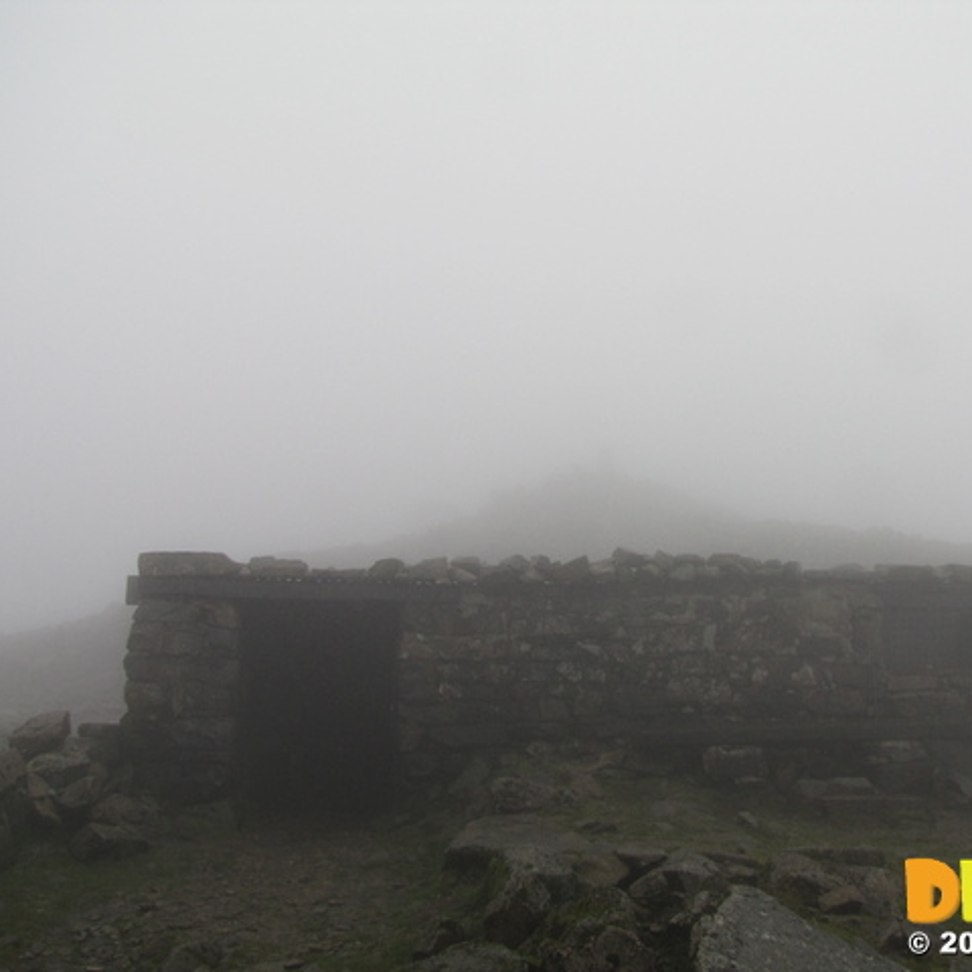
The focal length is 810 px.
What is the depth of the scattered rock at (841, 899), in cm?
480.9
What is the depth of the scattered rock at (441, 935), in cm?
496.9
